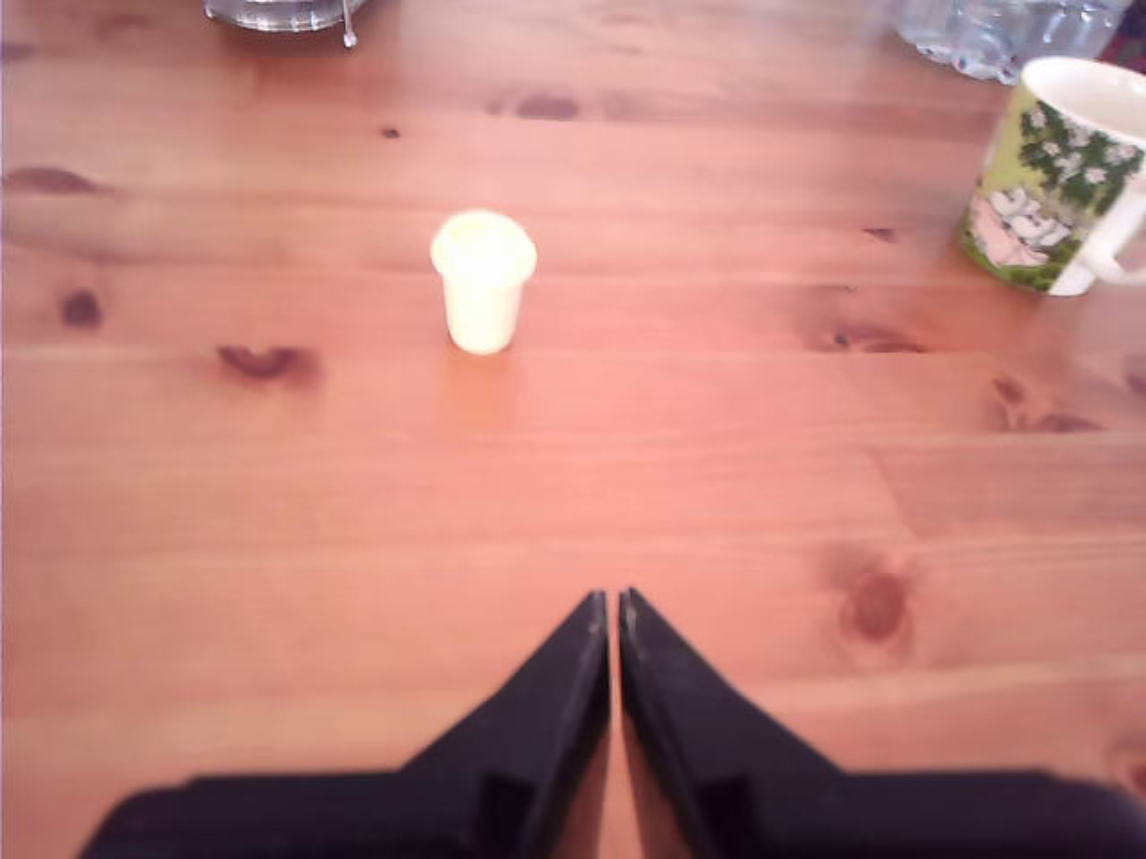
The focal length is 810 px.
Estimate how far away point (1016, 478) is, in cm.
29.3
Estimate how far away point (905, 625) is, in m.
0.246
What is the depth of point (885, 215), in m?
0.403
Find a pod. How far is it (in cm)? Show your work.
Pixel: (482, 280)
Endpoints: (455, 343), (496, 213)
Size in pixels = sqrt((496 - 455)**2 + (343 - 213)**2) = 136 px
Real size ~ 5.0 cm
Depth = focal length * real size / size in pixels = 810 * 5.0 / 136 = 29.8 cm
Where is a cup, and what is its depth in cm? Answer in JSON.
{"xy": [1059, 174], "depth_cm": 35.3}
